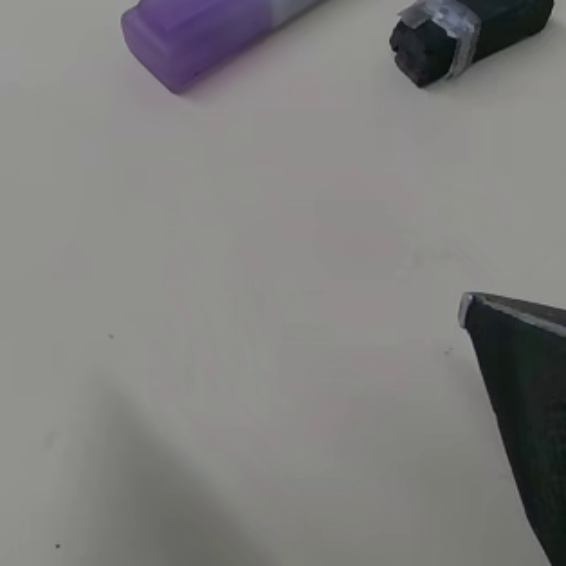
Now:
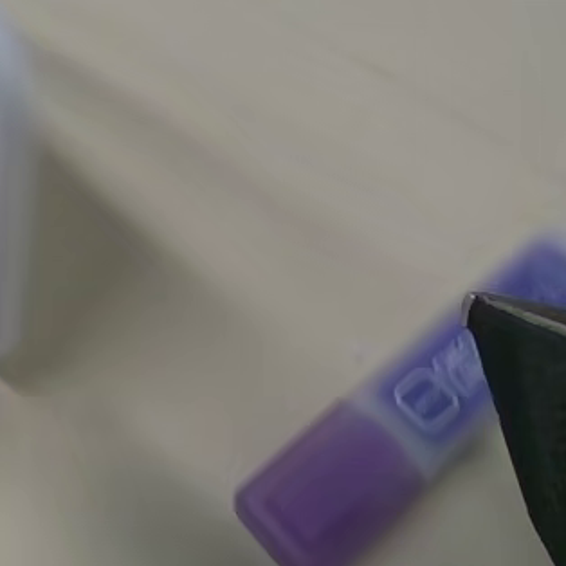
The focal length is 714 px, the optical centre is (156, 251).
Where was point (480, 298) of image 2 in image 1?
on the gripper
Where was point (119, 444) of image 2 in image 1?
[36, 3]
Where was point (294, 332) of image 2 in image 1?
out of view
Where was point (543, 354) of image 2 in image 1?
on the gripper
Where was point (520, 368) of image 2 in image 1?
on the gripper
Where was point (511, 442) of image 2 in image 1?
on the gripper
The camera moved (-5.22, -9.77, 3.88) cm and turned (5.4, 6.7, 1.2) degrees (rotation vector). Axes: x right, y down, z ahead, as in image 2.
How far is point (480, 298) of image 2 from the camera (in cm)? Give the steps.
In image 1: it moves with the camera, so can't triangulate
Estimated depth ≈ 9.7 cm
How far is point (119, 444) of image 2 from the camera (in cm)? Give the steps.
In image 1: (36, 3)
Lens distortion: small
Without the rotation = (36, 3) rotated by (-5.4, -6.7, -1.2) degrees = (-52, 74)
Disparity in y = 74 − 444 = -370 px
Pixels from centre = 74 − 251 = -177 px
Depth = (focal length × move down − pixels from centre × move ahead) ÷ disparity = (714 × (-9.77) − (-177) × 3.88) ÷ (-370) = (-6975.78 − (-686.76)) ÷ (-370) = -6289.02 ÷ (-370) = 17.0 cm
